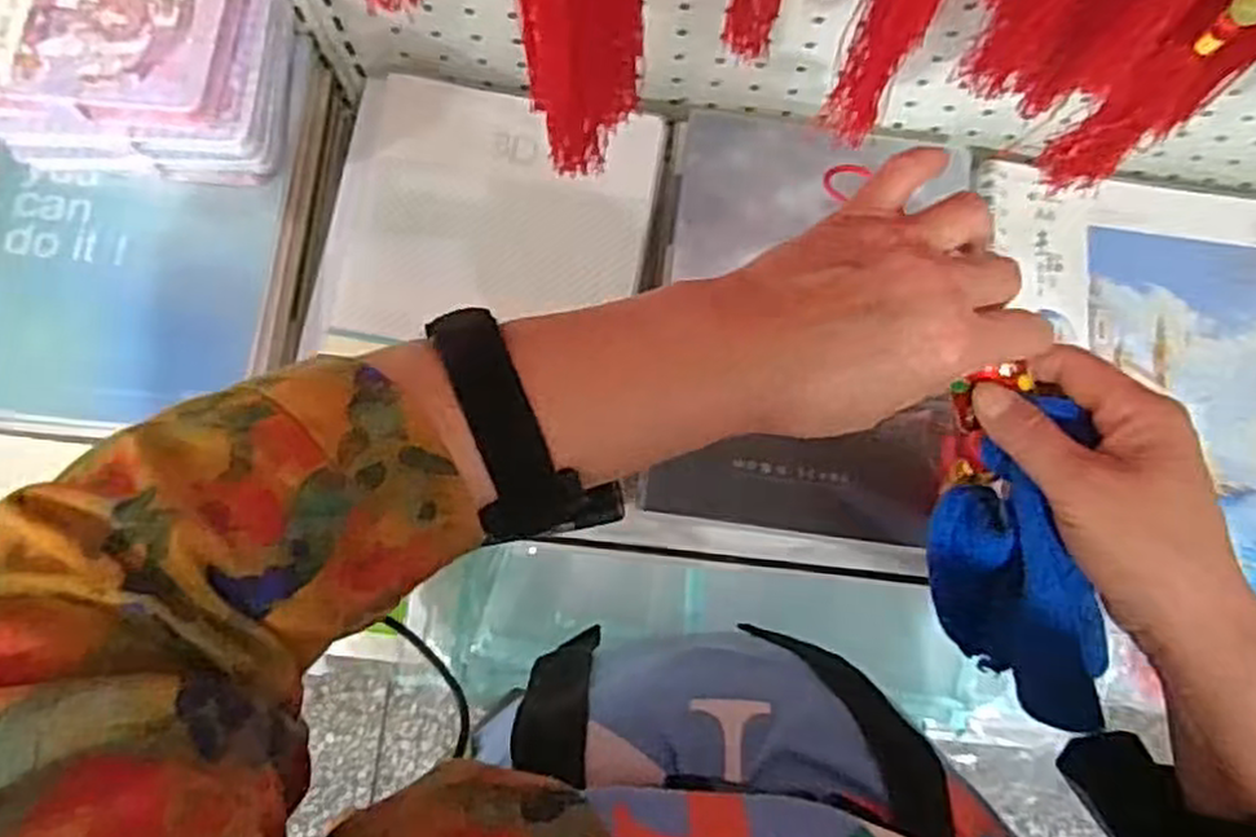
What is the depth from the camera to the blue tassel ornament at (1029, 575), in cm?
39.7
